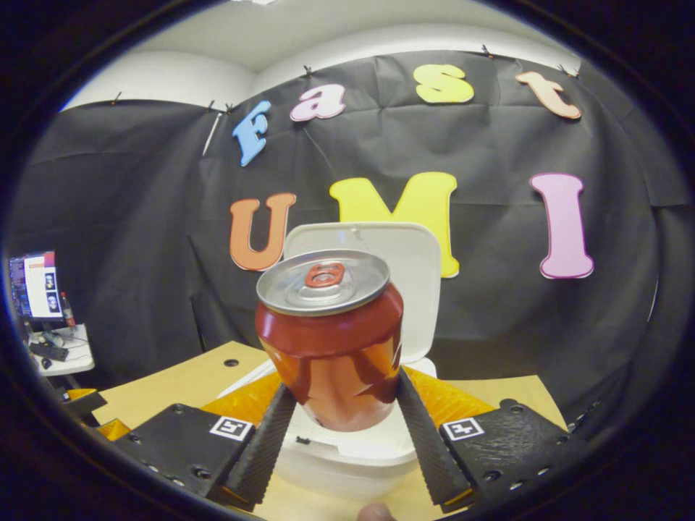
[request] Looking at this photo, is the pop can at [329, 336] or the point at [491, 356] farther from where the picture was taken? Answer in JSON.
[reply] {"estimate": "point at [491, 356]"}
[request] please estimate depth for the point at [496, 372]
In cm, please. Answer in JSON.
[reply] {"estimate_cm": 49.9}
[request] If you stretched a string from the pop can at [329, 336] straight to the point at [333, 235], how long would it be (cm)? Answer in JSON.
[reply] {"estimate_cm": 21.3}
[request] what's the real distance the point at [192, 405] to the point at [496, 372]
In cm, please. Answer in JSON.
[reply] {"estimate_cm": 87.1}
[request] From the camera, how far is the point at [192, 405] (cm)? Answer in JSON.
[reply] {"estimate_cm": 39.4}
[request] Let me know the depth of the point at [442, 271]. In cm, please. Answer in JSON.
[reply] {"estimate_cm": 54.8}
